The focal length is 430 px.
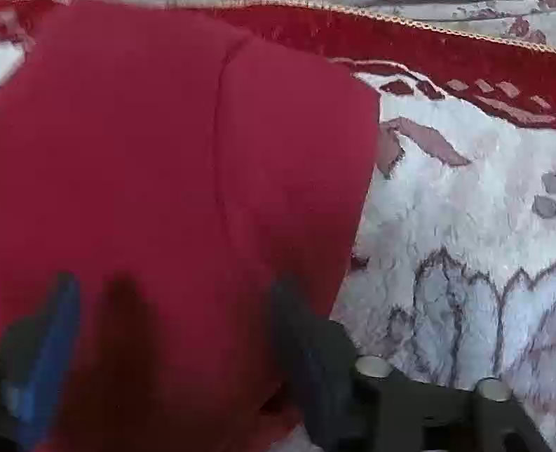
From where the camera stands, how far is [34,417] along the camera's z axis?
0.065m

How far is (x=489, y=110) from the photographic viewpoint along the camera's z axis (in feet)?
0.973

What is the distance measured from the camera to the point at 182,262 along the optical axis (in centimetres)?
13.9

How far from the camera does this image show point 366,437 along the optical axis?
0.071 metres

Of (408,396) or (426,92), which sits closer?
(408,396)

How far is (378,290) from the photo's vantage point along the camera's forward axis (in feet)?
0.650

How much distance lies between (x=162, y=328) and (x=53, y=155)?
0.305 ft

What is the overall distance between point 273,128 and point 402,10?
29.1cm

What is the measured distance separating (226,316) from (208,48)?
129mm

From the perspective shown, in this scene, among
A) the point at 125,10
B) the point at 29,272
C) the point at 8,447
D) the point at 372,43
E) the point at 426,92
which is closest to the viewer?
the point at 8,447

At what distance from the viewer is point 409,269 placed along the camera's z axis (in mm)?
206

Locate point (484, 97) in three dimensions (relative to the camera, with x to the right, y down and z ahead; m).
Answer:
(0.170, -0.094, 0.307)

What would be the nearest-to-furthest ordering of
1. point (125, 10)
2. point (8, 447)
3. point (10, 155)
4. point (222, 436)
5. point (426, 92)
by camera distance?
point (8, 447), point (222, 436), point (10, 155), point (125, 10), point (426, 92)

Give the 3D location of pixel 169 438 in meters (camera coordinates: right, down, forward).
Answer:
(-0.028, 0.063, 0.113)

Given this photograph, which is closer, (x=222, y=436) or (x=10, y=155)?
(x=222, y=436)

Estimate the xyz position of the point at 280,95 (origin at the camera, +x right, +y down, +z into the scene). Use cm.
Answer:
(0.2, -5.5, 17.7)

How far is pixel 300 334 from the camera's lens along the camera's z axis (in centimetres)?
9.7

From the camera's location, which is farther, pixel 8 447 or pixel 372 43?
pixel 372 43

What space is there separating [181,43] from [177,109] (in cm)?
4.7

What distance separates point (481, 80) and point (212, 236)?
300mm

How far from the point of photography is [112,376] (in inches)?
4.77

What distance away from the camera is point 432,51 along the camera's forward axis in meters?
0.354
